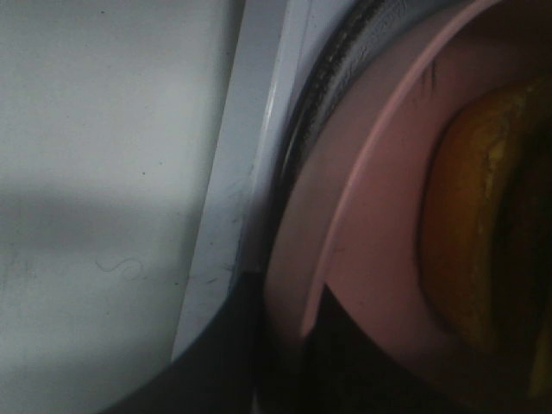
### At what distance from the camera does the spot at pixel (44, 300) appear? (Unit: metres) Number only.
0.125

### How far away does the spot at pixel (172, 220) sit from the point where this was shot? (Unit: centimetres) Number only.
14.3

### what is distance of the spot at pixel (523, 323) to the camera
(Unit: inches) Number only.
6.0

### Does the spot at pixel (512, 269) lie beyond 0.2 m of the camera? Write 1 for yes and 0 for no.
0

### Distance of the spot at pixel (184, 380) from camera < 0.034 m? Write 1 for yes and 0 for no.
0

